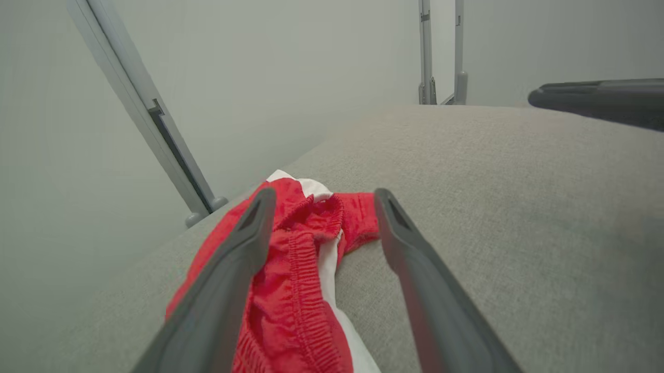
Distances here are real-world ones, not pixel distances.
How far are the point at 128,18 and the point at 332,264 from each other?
0.563 m

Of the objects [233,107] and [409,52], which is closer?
[233,107]

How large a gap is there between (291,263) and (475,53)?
3.494ft

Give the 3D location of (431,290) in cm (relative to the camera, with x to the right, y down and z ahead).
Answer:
(2.5, 2.8, 6.4)

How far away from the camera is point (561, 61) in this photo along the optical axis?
2.409ft

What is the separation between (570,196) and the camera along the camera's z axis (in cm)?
23.4

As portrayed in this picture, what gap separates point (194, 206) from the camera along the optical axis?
600 millimetres

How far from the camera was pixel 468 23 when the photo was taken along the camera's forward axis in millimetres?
872

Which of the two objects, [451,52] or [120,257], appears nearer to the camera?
[120,257]

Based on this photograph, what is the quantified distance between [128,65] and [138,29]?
0.222ft

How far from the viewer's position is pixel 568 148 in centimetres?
29.3

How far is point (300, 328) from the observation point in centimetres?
13.0

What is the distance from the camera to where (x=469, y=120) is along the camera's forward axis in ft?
1.337

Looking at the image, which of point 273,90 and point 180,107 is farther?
point 273,90

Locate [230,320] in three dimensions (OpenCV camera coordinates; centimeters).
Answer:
(-2.6, 3.5, 6.3)

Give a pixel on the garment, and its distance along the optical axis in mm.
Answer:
(290,269), 152 mm

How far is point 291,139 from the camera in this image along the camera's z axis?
2.440 ft

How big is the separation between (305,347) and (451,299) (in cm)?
9.4
